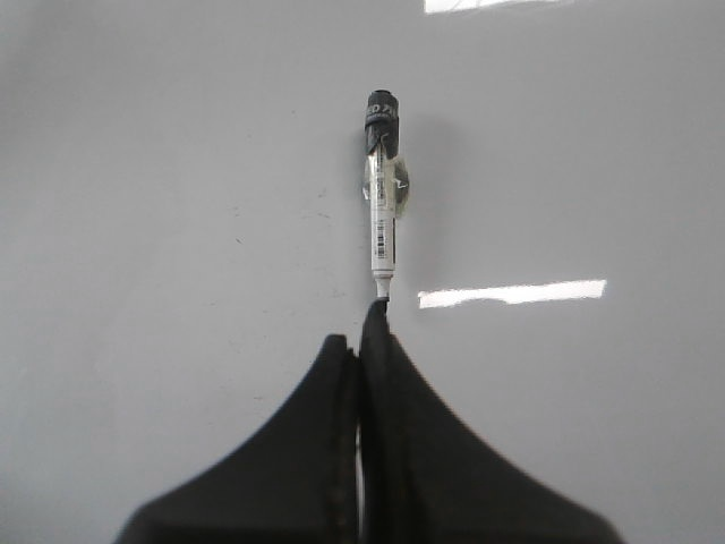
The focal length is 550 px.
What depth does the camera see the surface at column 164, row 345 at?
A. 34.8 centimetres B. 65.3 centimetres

A. 34.8 centimetres

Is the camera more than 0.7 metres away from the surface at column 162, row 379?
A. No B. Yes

A. No

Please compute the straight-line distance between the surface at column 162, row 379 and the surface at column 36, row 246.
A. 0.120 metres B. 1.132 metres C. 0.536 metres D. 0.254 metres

A. 0.120 metres

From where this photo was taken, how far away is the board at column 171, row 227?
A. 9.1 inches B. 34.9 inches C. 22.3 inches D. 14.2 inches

D. 14.2 inches

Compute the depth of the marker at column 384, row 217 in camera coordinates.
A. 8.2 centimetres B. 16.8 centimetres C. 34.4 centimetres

C. 34.4 centimetres

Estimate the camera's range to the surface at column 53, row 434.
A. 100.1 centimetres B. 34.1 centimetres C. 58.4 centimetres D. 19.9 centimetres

B. 34.1 centimetres

